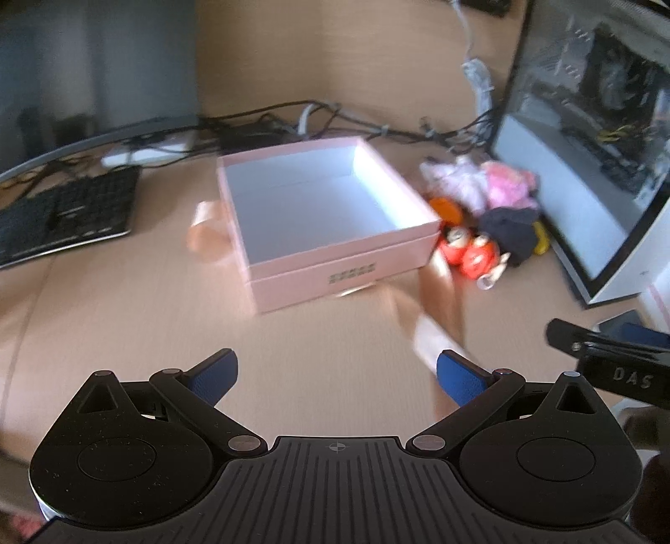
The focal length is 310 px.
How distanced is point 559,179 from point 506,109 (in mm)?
176

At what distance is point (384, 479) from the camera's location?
5.0 cm

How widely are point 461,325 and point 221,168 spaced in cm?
32.5

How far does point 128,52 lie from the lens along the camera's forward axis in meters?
0.27

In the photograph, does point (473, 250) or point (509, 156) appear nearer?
point (473, 250)

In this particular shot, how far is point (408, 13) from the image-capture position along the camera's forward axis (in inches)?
14.69

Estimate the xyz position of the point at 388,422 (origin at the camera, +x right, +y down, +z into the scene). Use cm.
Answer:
(4.3, 12.0, 24.0)

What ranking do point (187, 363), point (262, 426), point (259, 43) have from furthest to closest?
point (259, 43) > point (187, 363) > point (262, 426)

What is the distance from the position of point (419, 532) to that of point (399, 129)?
61.8cm

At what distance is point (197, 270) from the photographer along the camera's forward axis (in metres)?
0.32

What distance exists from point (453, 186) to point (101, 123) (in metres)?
0.52

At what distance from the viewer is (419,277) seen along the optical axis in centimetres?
34.2

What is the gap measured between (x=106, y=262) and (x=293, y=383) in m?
0.28

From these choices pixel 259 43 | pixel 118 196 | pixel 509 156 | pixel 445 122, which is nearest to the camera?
pixel 118 196

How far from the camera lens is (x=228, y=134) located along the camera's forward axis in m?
0.47

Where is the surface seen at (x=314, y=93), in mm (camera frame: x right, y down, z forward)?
(-38, -323, 483)

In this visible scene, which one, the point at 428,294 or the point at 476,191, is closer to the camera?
the point at 428,294

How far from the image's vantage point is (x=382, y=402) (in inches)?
9.89

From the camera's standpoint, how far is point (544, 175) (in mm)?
391

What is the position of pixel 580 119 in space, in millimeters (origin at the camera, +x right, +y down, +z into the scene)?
(369, -240, 321)

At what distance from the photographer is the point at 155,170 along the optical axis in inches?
17.55

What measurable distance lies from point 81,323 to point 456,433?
1.210 feet
